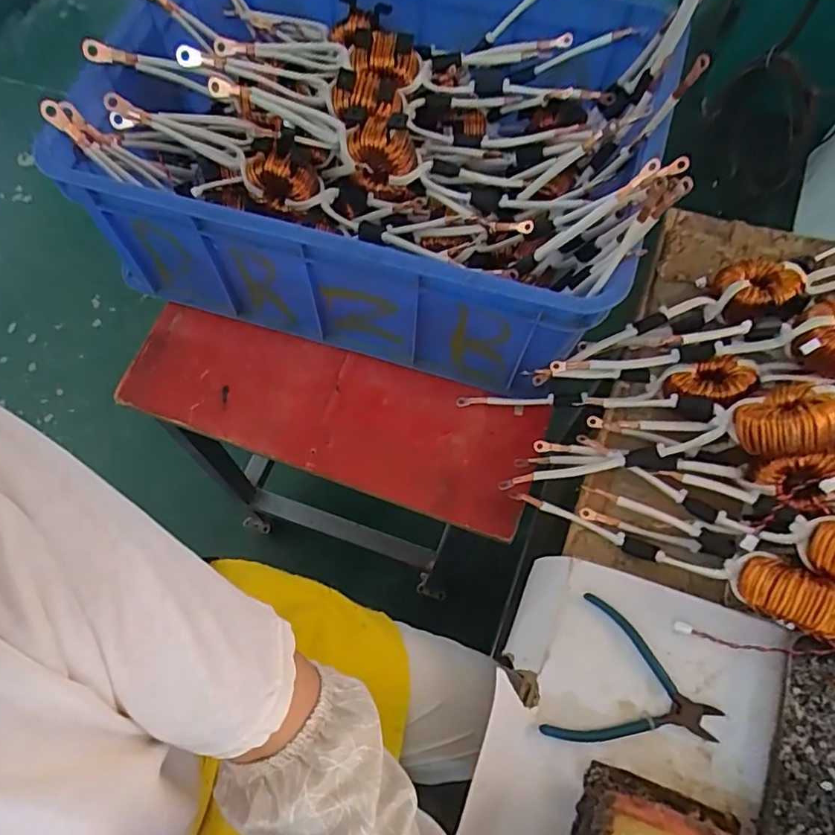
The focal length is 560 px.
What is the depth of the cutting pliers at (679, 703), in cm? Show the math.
Edge pixels: (541, 733), (710, 733)
Physical size parallel to the image plane ≈ 14.7 cm
Size in the image = 710 - 541 = 169 px
Depth = focal length · physical size / size in the image = 560 · 14.7 / 169 = 48.7 cm
